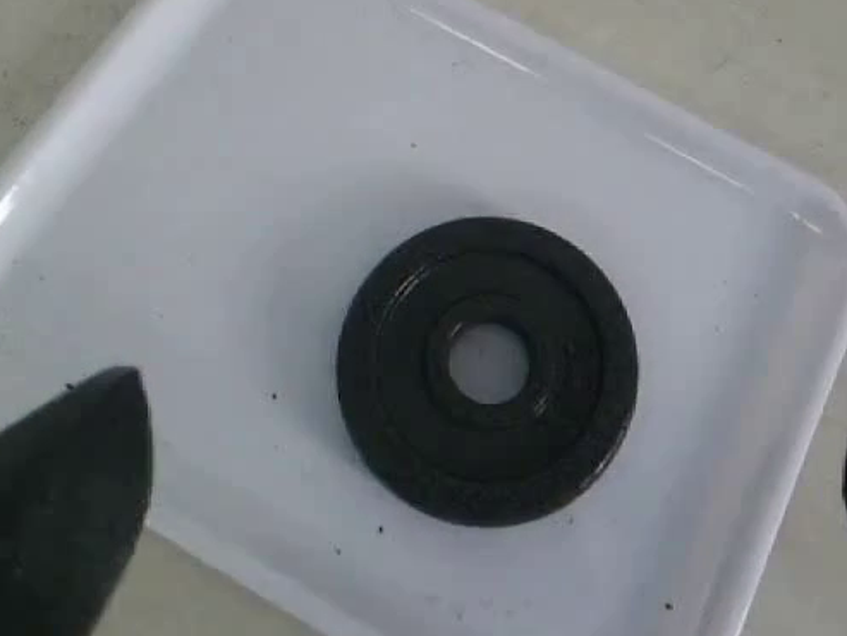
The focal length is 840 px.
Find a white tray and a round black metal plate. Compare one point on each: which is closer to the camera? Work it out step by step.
White tray: at (301, 102), depth ≈ 29.9 cm
Round black metal plate: at (476, 463), depth ≈ 25.1 cm
Comparison: 25.1 < 29.9
Answer: round black metal plate
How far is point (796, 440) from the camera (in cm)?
27.4
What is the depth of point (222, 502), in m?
0.251
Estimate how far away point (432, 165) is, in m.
0.296
